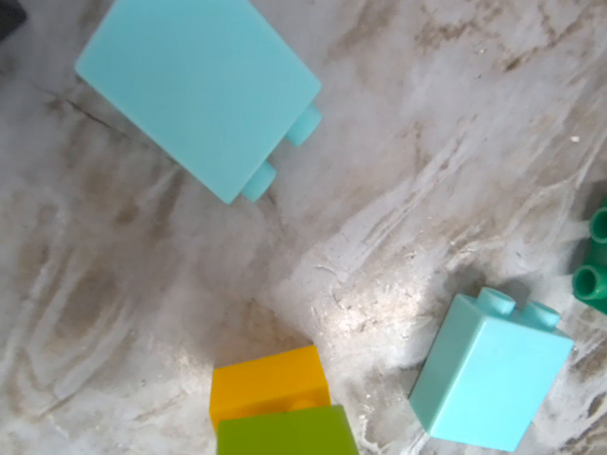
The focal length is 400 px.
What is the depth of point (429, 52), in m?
0.097
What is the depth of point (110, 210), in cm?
10.0
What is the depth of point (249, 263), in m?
0.110
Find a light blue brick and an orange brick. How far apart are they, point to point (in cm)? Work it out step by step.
Light blue brick: pixel (187, 58), depth: about 7.8 cm
Orange brick: pixel (277, 383), depth: about 10.8 cm
Gap across the image: about 7.0 cm
Depth gap = 10.8 - 7.8 = 3.0 cm
Straight-line distance = sqrt(gap across the image^2 + depth gap^2) = sqrt(7.0^2 + 3.0^2) = 7.6 cm
